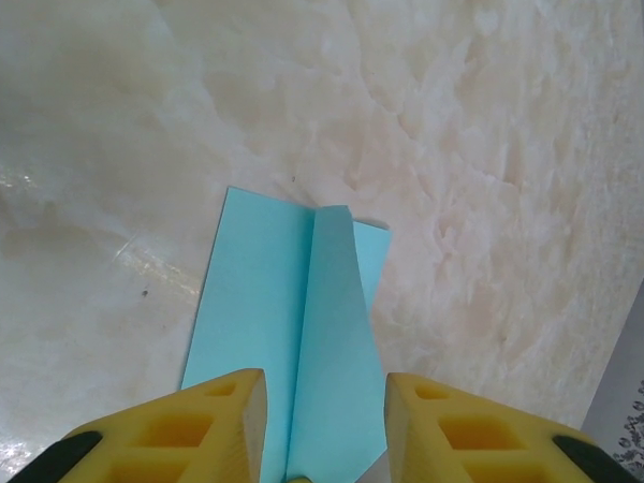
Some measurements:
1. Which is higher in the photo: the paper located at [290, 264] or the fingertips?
In the photo, the paper located at [290, 264] appears higher than the fingertips.
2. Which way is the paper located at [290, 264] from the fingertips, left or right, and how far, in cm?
1.6 centimetres left, more or less.
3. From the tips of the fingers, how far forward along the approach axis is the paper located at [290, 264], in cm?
The paper located at [290, 264] is 9.4 centimetres ahead.
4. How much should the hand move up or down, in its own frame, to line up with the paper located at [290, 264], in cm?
Move 2.0 centimetres down.
